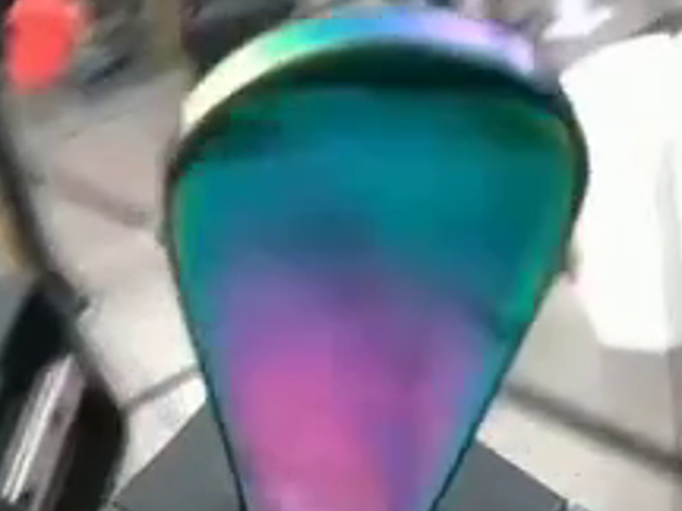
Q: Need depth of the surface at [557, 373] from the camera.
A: Somewhere near 2.49 meters.
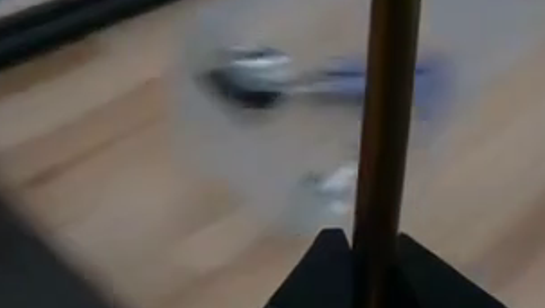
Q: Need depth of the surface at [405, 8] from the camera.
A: Somewhere near 0.08 meters.
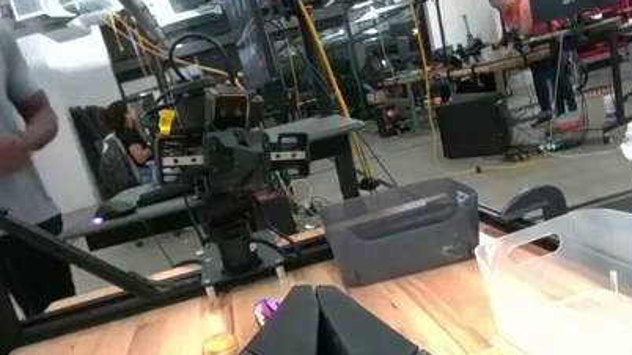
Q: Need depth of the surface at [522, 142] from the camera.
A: Somewhere near 4.66 meters.
